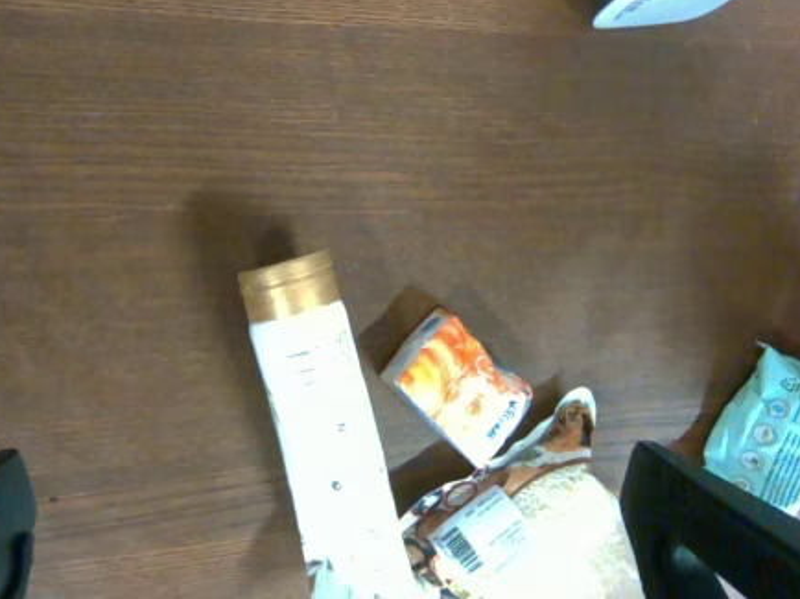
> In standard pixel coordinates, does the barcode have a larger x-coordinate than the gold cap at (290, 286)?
yes
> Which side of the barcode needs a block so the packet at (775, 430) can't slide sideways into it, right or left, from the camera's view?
right
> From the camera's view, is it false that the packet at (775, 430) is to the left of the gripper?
yes
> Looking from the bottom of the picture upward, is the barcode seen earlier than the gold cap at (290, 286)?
yes
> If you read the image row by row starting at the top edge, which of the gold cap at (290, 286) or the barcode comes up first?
the gold cap
